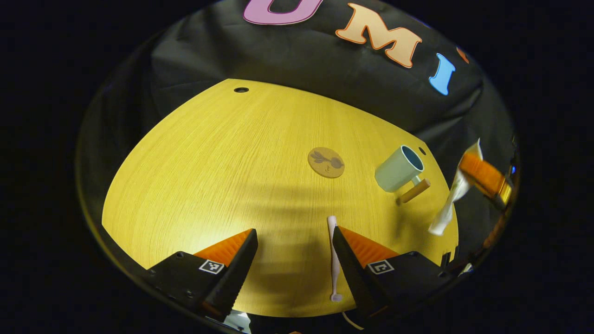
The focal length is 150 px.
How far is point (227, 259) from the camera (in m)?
0.079
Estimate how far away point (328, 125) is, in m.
0.362
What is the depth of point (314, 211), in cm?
20.2
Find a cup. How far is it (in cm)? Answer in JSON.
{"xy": [399, 167], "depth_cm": 23.8}
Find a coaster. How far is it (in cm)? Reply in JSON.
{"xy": [326, 162], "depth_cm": 26.8}
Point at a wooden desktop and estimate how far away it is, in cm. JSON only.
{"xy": [222, 185], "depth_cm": 18.5}
